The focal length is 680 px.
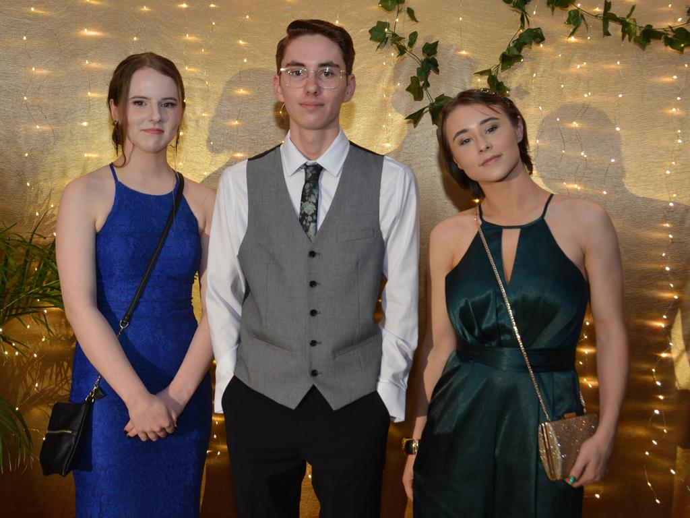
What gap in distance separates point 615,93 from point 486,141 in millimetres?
1139

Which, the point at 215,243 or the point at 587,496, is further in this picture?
the point at 587,496

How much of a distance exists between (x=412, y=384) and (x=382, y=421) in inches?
47.6

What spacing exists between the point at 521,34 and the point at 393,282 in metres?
1.46

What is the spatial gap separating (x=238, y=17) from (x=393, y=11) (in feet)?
2.28

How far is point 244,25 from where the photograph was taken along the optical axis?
3.07 m

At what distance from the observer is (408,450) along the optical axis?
2.22 m

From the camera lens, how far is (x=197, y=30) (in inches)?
121

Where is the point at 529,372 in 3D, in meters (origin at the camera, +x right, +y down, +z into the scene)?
(0.55, 0.34, 2.04)

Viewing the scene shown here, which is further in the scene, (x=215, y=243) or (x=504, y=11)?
(x=504, y=11)

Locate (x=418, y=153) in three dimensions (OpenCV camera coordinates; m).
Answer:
(0.33, -0.47, 3.04)

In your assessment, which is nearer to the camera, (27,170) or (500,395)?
(500,395)

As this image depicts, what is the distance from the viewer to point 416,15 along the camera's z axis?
2.99 meters

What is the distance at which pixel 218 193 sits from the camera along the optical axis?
211 centimetres

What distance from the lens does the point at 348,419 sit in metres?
1.93

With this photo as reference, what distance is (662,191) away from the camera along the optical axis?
117 inches

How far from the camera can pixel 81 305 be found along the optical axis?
2.11 metres

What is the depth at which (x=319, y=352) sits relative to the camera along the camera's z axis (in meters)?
1.91

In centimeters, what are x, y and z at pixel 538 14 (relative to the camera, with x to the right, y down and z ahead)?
(84, -106, 296)

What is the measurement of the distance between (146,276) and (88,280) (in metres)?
0.18

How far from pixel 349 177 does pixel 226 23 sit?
4.71 ft
